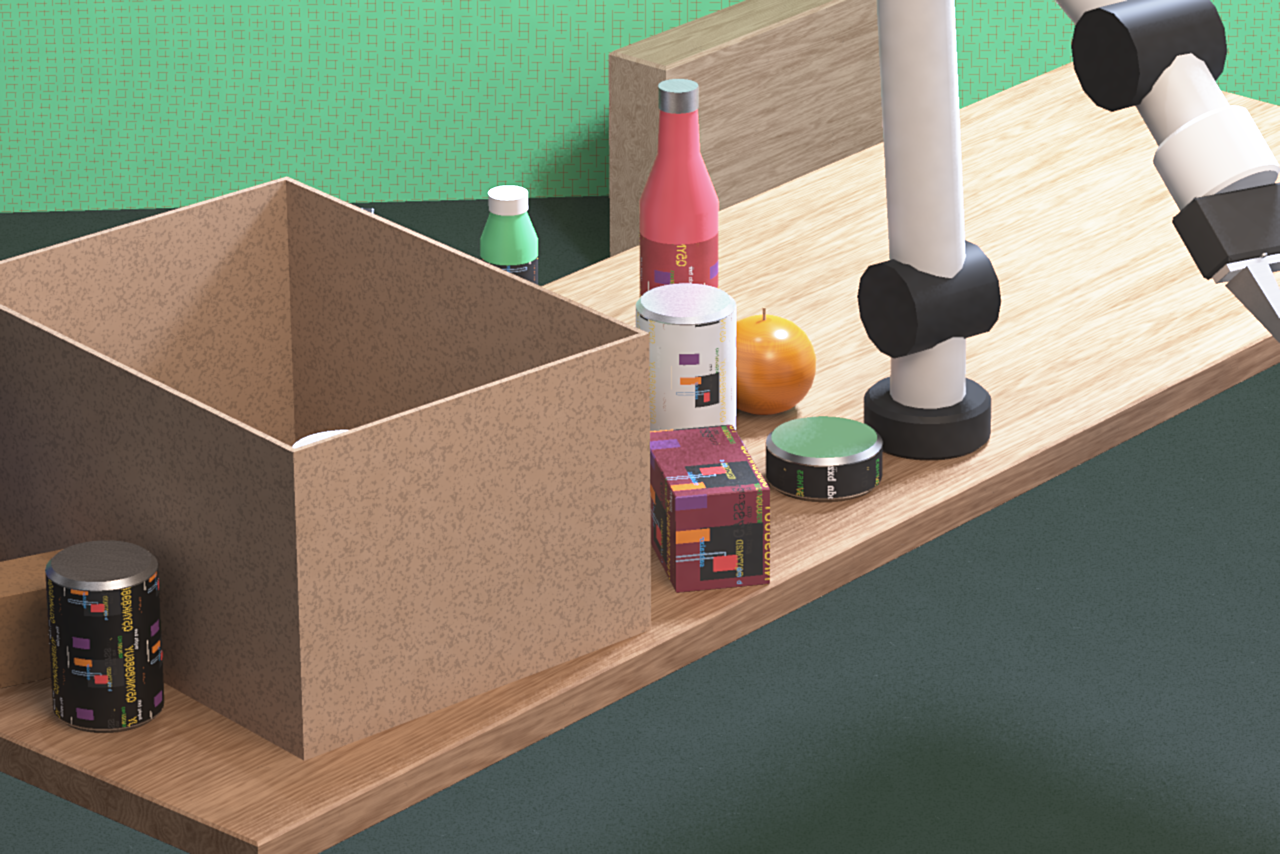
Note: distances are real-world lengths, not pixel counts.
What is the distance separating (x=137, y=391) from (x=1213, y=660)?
209.1 centimetres

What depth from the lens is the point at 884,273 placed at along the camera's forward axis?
153.16 inches

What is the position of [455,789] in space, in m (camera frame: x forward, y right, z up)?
(5.131, -0.178, -0.349)

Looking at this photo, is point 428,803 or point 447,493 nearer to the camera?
point 447,493

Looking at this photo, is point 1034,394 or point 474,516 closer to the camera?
point 474,516

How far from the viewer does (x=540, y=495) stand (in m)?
3.552

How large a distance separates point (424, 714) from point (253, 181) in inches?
121.50

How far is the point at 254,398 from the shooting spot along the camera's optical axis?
3890 millimetres

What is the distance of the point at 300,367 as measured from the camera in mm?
3897

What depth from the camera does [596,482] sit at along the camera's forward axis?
11.755 feet

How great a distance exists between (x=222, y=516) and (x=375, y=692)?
0.508ft

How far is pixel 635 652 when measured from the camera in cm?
362.8

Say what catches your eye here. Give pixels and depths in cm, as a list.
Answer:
- box (708,509): 369.4 cm

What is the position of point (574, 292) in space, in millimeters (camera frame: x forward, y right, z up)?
(4233, -52, 107)

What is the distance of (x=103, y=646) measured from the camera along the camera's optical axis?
3491 millimetres

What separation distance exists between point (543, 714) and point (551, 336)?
0.881ft

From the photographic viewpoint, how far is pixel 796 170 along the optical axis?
639.6cm

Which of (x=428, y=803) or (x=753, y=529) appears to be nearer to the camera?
(x=753, y=529)
